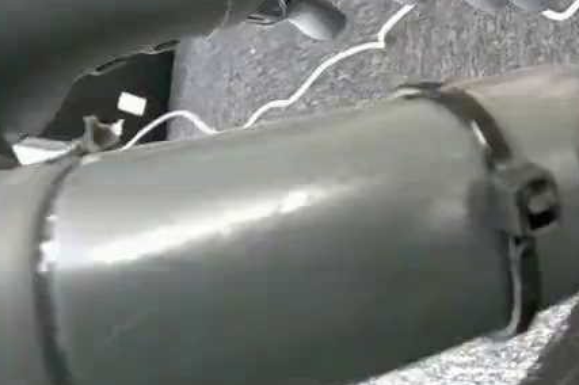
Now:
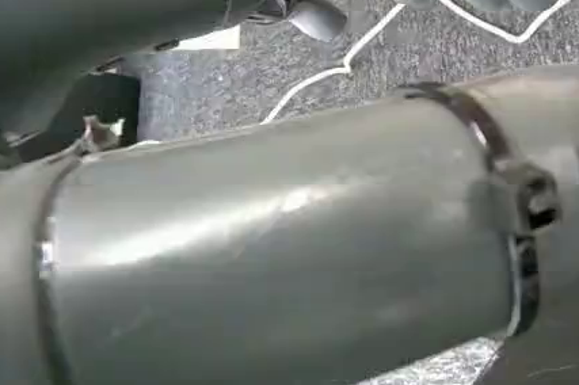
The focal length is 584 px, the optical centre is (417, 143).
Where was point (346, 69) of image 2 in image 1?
[380, 44]
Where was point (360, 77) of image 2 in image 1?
[393, 53]
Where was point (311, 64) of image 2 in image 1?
[344, 38]
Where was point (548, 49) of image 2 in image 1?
out of view
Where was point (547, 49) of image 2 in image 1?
out of view
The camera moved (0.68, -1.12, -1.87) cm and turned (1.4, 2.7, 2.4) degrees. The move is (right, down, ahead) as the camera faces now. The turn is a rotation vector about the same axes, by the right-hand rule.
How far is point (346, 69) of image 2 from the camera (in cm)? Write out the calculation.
Same point in image 1: (380, 44)
Lens distortion: small
Without the rotation = (380, 44) rotated by (-1.4, -2.7, -2.4) degrees = (349, 60)
Shift in y = 60 - 69 = -9 px, too small to triangulate
Depth by eye ~ 89.3 cm
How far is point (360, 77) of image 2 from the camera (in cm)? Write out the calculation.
Same point in image 1: (393, 53)
Lens distortion: small
Without the rotation = (393, 53) rotated by (-1.4, -2.7, -2.4) degrees = (362, 69)
Shift in y = 69 - 77 = -8 px, too small to triangulate
Depth by eye ~ 87.1 cm
